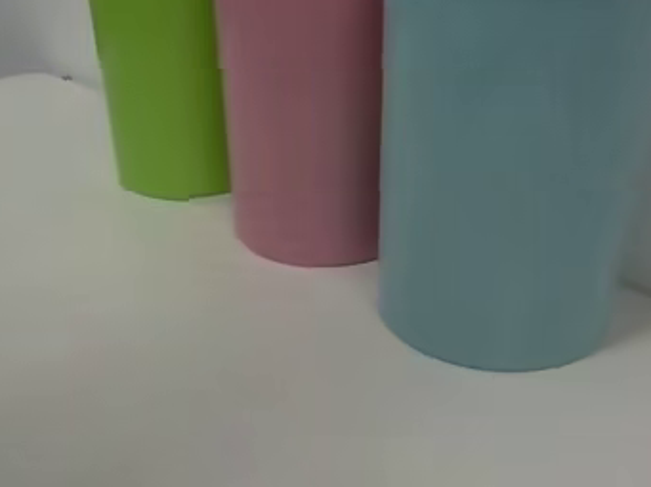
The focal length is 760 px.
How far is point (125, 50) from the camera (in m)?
0.636
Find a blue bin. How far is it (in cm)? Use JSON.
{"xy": [520, 119], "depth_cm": 37.5}
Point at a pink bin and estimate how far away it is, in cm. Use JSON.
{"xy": [300, 35], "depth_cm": 48.4}
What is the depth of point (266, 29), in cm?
49.2
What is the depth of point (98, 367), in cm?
47.4
